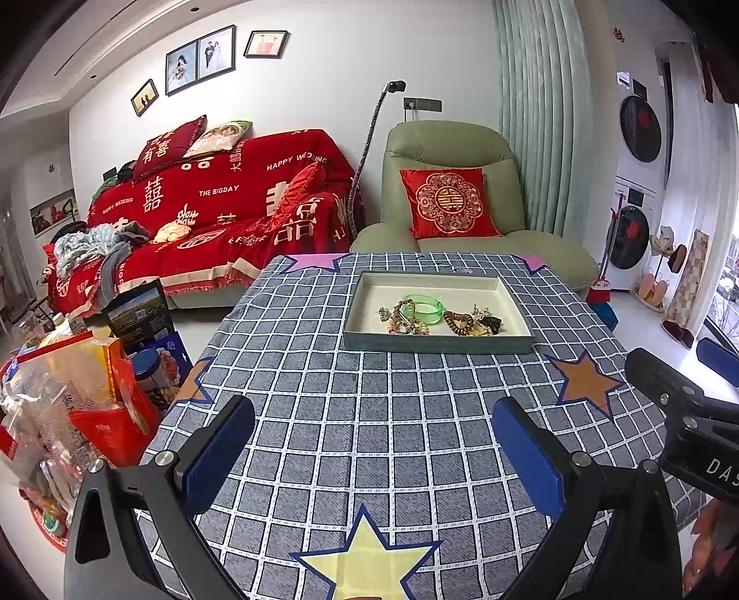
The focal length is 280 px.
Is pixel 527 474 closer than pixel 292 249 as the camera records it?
Yes

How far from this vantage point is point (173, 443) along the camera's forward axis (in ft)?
0.869

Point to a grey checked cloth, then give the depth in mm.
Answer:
(351, 415), 325 mm

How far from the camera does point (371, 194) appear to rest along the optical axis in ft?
5.928

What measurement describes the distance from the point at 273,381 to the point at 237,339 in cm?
13.4

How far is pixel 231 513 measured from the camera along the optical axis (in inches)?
8.24

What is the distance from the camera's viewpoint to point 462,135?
1252 millimetres

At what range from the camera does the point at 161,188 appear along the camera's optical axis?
149.0cm

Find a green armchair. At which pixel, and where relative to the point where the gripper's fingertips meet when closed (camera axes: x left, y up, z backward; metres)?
(450, 144), offset (-0.408, 0.935, -1.130)

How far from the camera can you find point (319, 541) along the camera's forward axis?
0.196 meters

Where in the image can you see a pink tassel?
(393, 331)

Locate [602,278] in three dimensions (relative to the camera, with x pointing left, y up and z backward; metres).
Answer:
(-1.391, 0.229, -1.302)

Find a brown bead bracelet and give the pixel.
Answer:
[458, 321]

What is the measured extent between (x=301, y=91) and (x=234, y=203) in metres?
0.907

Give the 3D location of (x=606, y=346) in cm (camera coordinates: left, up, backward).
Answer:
(-43.1, -5.6, -39.4)

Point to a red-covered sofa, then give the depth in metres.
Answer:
(222, 221), 1.549 metres

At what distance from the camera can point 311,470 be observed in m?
0.262

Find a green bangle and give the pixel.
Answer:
(422, 304)

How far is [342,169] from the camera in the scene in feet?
5.242

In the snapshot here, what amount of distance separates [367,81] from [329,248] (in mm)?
1339

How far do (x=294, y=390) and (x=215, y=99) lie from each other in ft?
7.454

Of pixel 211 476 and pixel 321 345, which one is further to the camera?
pixel 321 345
